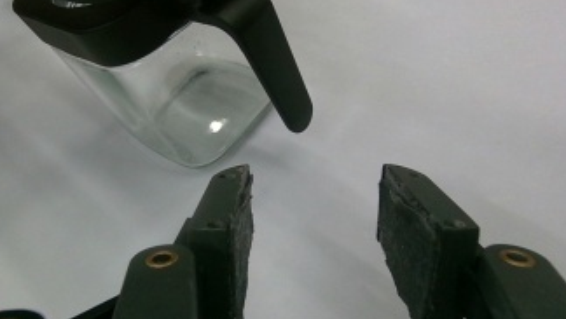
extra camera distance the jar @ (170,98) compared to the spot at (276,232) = 6.4 centimetres
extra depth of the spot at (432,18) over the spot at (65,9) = 8.2 centimetres
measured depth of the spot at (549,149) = 14.7 centimetres
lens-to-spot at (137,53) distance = 12.3 centimetres
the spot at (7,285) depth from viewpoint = 16.8 centimetres
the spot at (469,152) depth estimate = 15.4 centimetres
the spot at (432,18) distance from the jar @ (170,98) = 15.1 centimetres
